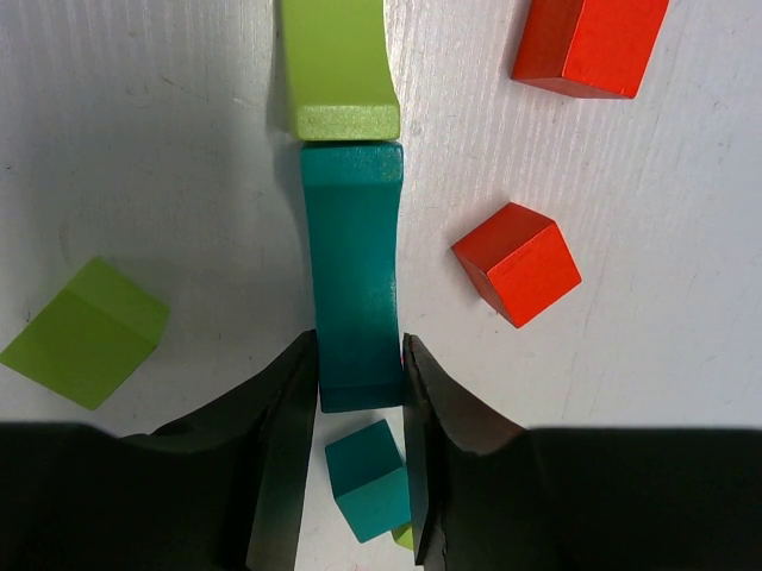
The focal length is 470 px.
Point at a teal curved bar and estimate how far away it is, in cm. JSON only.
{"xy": [353, 181], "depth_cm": 11.2}
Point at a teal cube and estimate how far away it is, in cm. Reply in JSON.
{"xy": [366, 466], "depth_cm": 15.7}
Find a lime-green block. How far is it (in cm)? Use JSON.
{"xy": [101, 326], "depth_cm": 11.1}
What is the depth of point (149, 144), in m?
0.120
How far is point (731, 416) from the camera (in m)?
0.229
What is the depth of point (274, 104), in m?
0.123
